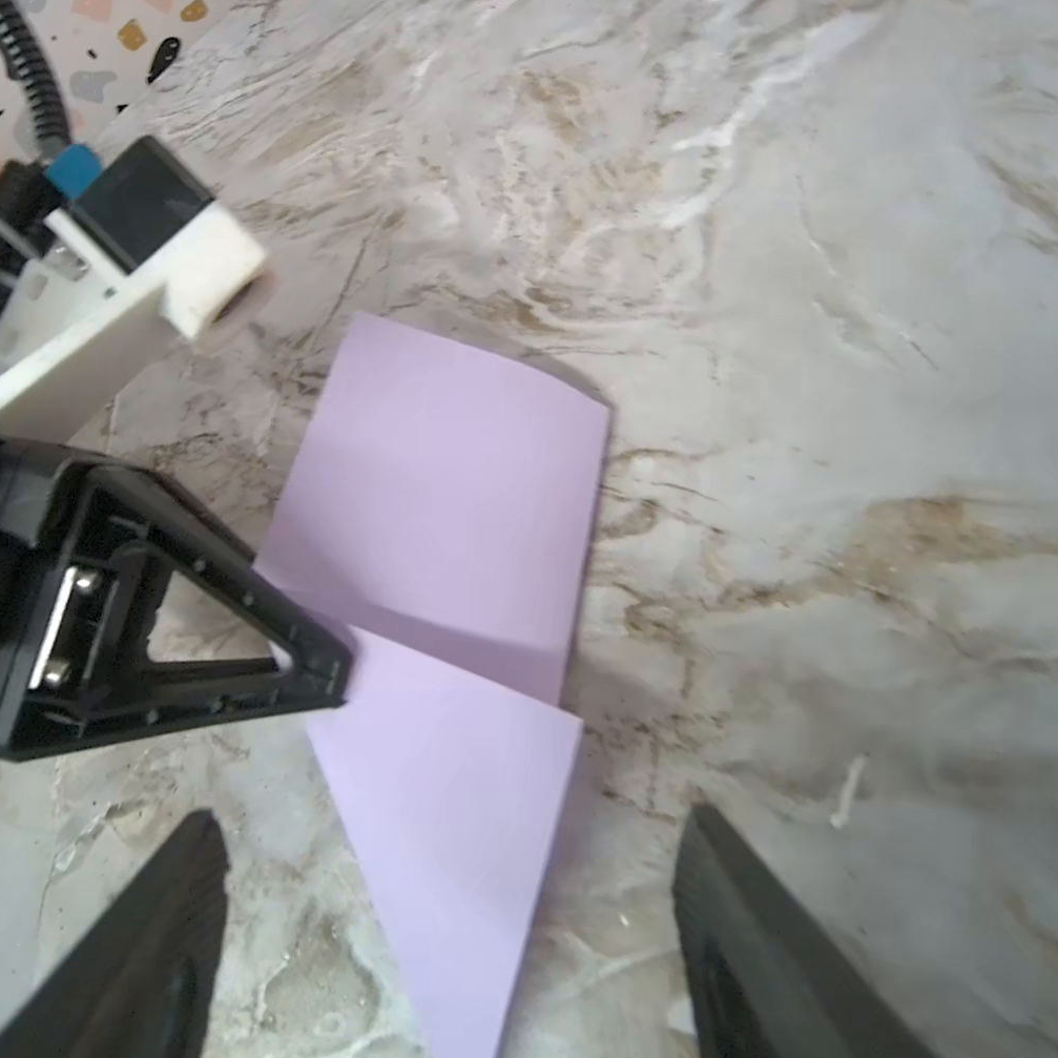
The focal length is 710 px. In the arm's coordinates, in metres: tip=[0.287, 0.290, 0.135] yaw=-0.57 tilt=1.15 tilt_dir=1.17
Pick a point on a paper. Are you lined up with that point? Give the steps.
Paper: pixel (427, 540)
Where the gripper would land if it went straight down: (603, 925)
Gap right in the image ≈ -0.037 m
Gap up in the image ≈ 0.095 m
Image right, in the arm's axes = (cos(yaw), sin(yaw)) = (cos(-0.57), sin(-0.57)) = (0.842, -0.540)
Image up, in the arm's axes = (-sin(yaw), cos(yaw)) = (0.540, 0.842)
Move = gap right × image right + gap up × image up = -0.037 × (0.842, -0.540) + 0.095 × (0.540, 0.842) = (0.020, 0.100) m
Goal = tip + move = (0.287, 0.290) + (0.020, 0.100) = (0.307, 0.390) m
Distance to move = √(0.020² + 0.100²) = 0.102 m
Lined up (within 0.02 m)? 0.102 ≥ 0.02, so no
